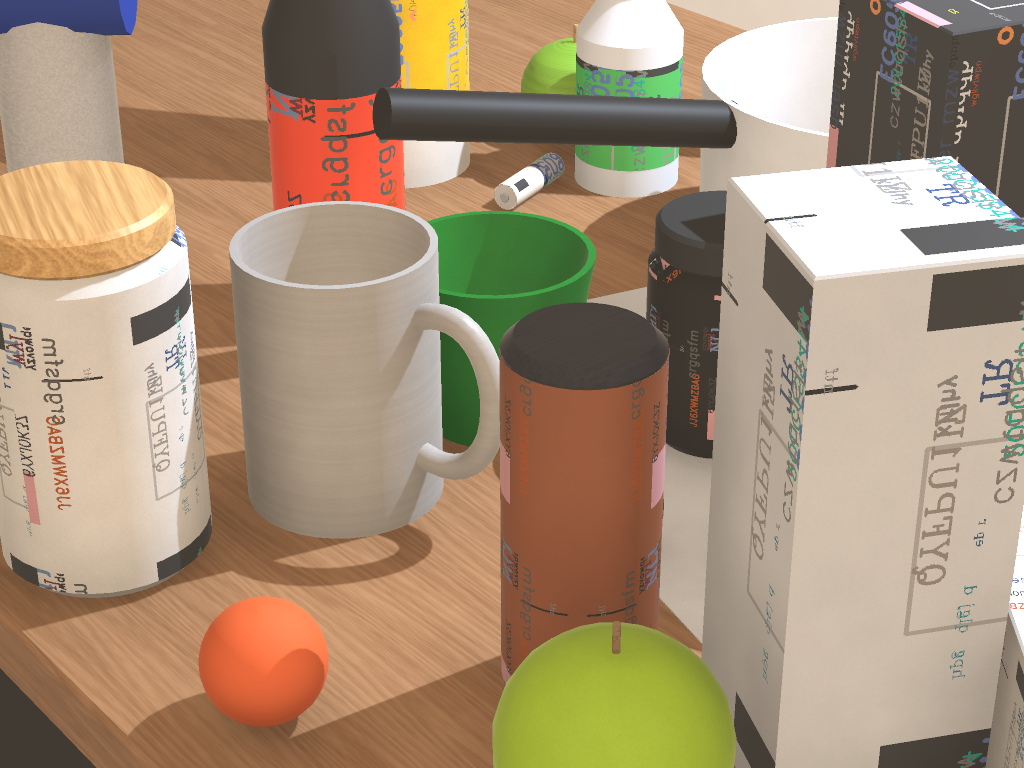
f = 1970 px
Give me the range from the camera to the jar at (97,382). (Unit: inches)
Answer:
roughly 26.6 inches
Is the gap between the camera and the battery at (529,181) smaller than 60 inches?
Answer:
yes
The point at (708,679) or the mug at (349,368): which one is farther away from the camera?
Answer:
the mug at (349,368)
